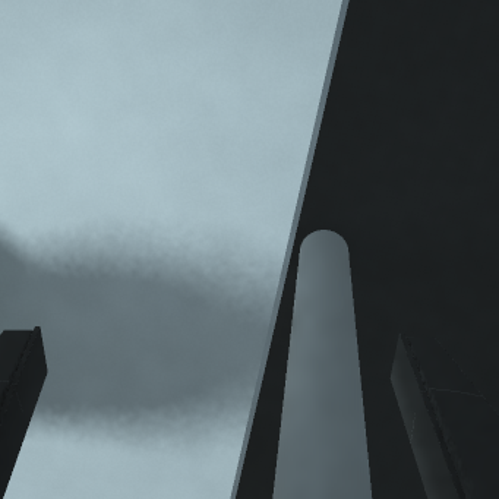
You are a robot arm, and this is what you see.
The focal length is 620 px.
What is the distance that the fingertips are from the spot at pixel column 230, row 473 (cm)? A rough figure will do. 14
